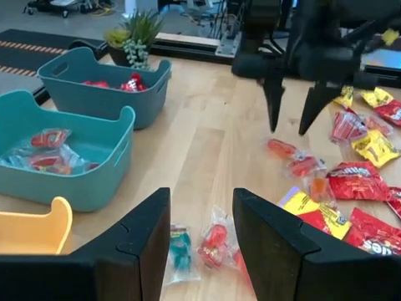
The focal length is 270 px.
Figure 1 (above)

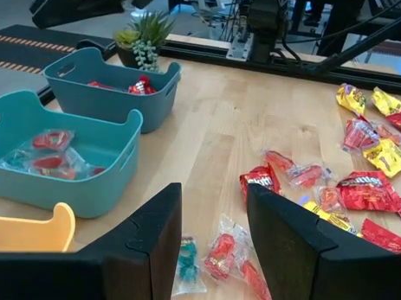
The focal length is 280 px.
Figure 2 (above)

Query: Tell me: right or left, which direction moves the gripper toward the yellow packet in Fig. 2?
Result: right
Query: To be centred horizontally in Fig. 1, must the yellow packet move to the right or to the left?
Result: left
